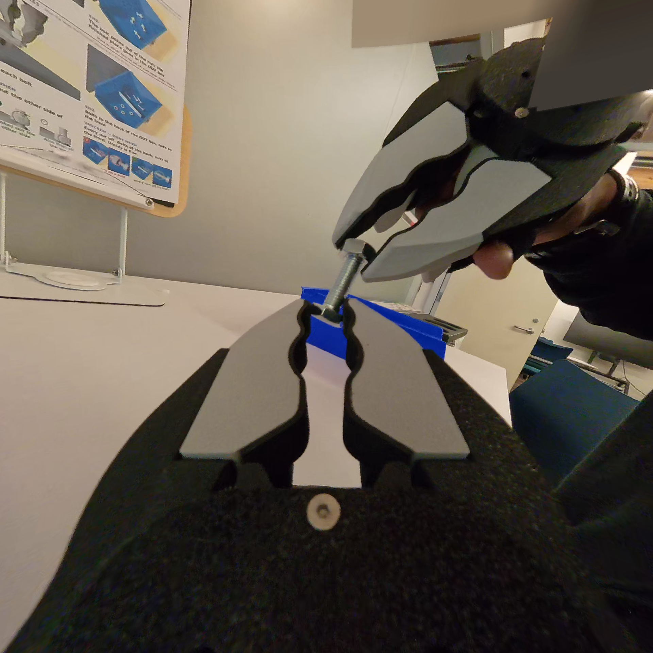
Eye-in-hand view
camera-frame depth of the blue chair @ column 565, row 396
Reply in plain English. 76.5 centimetres.
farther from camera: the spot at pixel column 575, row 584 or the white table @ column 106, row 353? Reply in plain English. It would be the white table @ column 106, row 353.
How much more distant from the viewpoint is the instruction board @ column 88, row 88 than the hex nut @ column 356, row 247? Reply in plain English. Just about 28.2 centimetres.
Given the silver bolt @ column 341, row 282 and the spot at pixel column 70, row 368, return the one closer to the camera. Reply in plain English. The silver bolt @ column 341, row 282.
